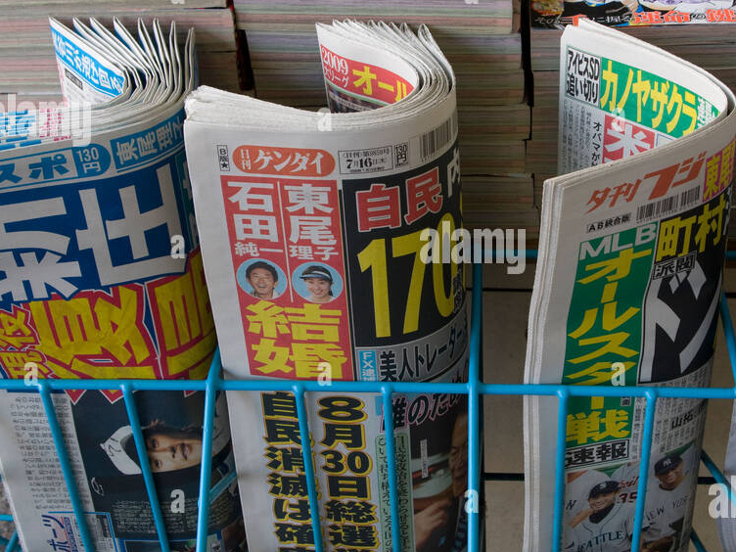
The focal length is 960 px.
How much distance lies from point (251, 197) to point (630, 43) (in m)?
0.28

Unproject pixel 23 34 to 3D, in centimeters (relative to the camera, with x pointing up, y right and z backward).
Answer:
(19, -27, -80)

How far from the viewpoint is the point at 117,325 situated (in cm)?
71

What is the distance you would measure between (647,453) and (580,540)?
14cm

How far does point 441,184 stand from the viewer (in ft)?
2.17

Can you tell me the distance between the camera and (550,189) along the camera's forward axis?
1.90 ft

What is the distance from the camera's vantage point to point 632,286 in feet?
2.14

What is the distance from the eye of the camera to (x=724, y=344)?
3.44ft

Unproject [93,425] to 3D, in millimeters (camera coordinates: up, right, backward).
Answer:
(-115, -210, -764)

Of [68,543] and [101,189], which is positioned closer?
[101,189]

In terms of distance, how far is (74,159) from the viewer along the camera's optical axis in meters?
0.64

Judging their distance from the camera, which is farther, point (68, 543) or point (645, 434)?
point (68, 543)

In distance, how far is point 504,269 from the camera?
966mm

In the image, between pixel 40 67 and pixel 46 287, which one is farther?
pixel 40 67

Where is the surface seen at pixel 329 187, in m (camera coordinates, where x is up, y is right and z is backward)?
(0.06, -0.02, -0.63)

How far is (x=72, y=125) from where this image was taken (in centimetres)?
64

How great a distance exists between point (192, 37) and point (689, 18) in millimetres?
388

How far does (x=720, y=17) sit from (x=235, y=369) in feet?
1.52

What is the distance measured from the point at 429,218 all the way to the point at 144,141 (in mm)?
197

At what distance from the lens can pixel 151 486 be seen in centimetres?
78

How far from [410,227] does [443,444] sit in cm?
22
